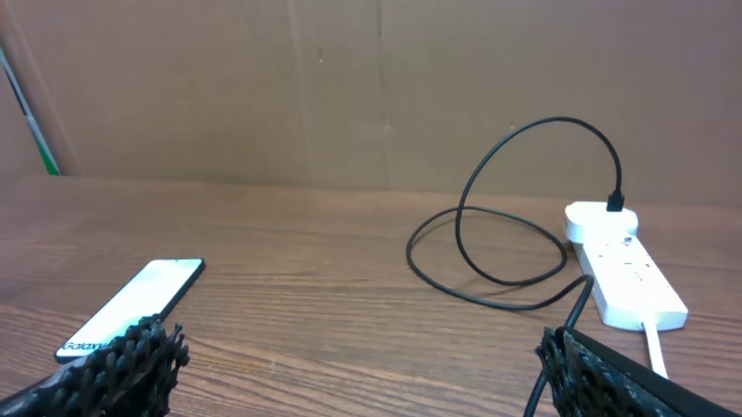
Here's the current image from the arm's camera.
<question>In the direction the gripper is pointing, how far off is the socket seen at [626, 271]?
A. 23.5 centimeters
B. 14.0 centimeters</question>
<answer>A</answer>
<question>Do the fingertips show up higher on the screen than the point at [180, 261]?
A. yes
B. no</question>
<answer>B</answer>
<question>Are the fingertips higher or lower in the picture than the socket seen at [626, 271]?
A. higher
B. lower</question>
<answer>B</answer>
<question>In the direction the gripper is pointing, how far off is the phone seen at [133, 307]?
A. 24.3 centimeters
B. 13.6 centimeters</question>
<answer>A</answer>
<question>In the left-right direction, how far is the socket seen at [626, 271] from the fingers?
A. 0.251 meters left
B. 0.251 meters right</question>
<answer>B</answer>
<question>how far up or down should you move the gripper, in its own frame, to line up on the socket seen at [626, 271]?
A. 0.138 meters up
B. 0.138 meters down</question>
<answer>B</answer>
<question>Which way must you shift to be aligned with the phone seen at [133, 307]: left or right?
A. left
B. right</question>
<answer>A</answer>
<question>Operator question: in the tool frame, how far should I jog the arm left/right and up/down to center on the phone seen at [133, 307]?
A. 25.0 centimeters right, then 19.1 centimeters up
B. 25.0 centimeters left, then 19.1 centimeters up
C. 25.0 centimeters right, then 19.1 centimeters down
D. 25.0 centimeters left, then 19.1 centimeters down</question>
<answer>D</answer>
